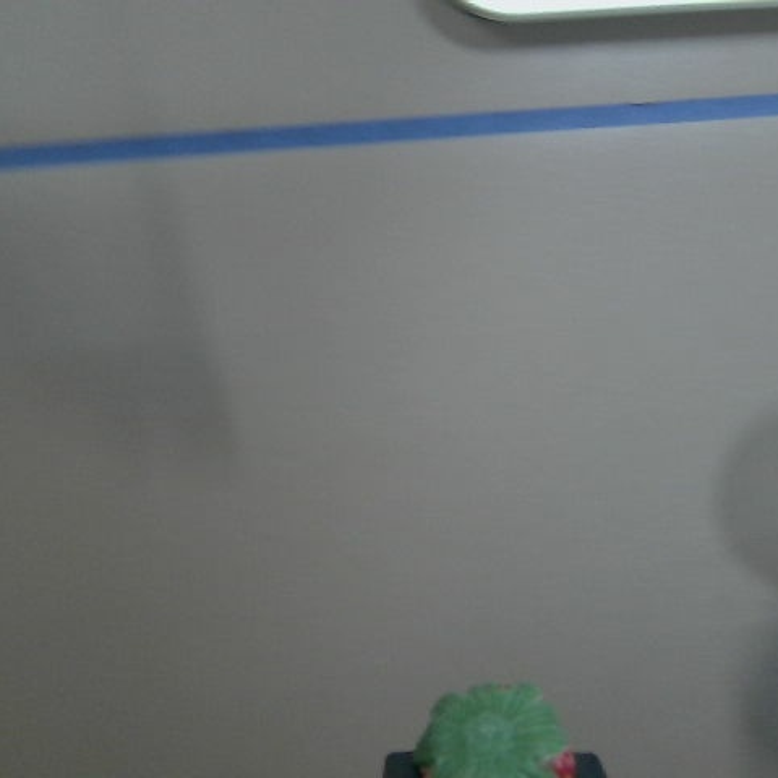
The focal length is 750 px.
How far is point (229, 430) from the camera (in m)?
0.312
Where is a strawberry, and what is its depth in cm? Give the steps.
Pixel: (493, 733)
Opposite edges: (427, 730), (561, 730)
Apparent span = 561 - 427 = 134 px
True span ≈ 2.6 cm
Distance from the camera = focal length * true span / apparent span = 750 * 2.6 / 134 = 14.6 cm
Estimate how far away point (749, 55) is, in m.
0.331
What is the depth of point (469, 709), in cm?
14.6
